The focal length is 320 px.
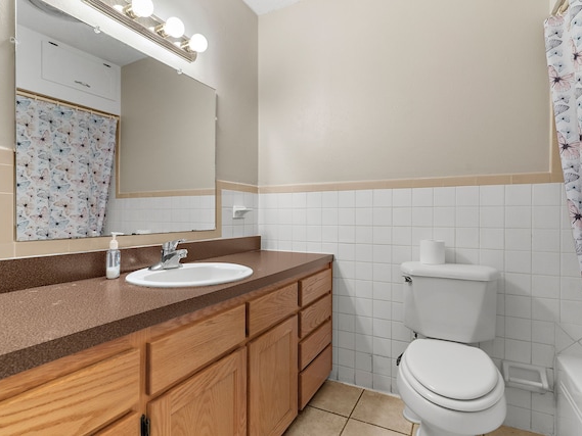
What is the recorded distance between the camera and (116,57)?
1383 millimetres

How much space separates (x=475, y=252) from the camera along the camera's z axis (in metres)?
1.67

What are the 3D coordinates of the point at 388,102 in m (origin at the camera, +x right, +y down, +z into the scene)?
(0.58, -0.69, 1.88)

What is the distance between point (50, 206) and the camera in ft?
3.82

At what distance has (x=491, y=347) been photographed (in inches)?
64.1

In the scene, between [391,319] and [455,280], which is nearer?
[455,280]

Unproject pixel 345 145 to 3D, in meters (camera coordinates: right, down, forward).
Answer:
(0.34, -0.46, 2.01)

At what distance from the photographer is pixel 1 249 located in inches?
40.8

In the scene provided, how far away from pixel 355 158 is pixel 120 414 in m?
1.68

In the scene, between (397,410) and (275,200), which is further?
(275,200)

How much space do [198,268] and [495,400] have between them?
1.27m

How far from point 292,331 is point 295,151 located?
1188 millimetres

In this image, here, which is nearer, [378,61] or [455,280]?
[455,280]

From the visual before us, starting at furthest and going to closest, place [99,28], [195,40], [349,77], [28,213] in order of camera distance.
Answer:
[349,77] > [195,40] > [99,28] > [28,213]

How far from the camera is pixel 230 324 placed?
3.64ft

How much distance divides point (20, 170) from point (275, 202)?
139 cm

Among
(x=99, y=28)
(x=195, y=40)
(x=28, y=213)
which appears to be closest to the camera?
(x=28, y=213)

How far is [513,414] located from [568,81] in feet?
5.28

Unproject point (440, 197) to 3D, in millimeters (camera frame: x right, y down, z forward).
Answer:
(826, -113, 1744)

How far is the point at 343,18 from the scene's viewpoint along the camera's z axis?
2.01 metres

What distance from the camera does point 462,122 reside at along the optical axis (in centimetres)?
170

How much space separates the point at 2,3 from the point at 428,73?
1857 millimetres

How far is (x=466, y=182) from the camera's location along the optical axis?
1.69 metres
